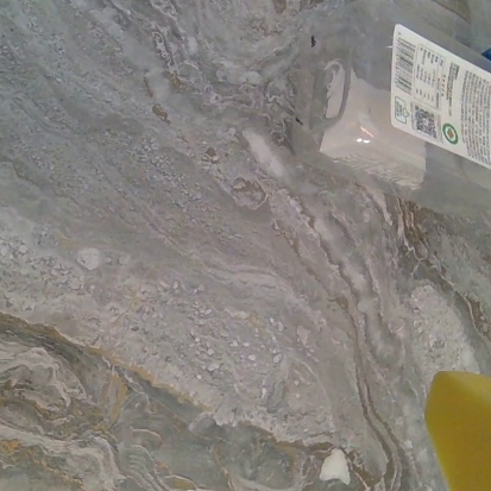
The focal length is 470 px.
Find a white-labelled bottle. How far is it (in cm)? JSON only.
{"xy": [423, 104], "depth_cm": 24.8}
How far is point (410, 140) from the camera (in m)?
0.24
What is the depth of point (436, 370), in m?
0.30
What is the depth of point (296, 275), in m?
0.26
